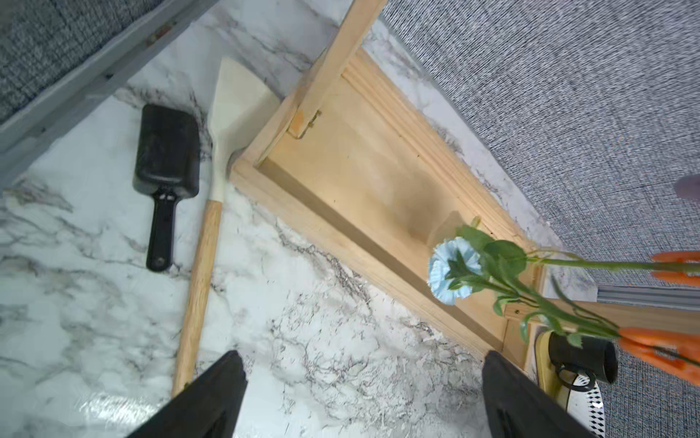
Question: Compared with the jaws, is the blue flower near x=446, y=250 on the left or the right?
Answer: right

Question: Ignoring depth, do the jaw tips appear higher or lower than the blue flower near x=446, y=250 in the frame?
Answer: lower

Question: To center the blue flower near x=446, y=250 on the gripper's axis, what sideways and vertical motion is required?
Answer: 10.1 cm to the right, 6.3 cm down

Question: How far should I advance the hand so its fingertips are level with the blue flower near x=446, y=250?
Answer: about 17.4 cm

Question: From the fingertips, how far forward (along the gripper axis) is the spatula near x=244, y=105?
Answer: about 22.6 cm

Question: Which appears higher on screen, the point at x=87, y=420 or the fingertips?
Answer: the fingertips

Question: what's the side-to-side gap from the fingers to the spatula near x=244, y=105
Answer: 12.2 cm to the left

